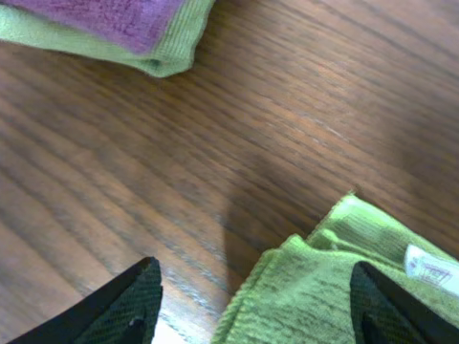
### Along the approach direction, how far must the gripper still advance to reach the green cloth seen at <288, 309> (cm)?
1.6 cm

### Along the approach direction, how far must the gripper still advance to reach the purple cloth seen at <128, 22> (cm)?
5.9 cm

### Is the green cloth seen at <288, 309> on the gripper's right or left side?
right

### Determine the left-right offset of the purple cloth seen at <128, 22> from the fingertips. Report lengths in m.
0.049 m to the left

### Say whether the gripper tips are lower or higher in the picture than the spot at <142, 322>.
higher

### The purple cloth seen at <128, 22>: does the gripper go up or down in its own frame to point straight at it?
up

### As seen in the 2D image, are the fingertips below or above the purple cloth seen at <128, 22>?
below

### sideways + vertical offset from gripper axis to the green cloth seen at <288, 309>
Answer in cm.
1.3 cm to the right, then 2.9 cm down

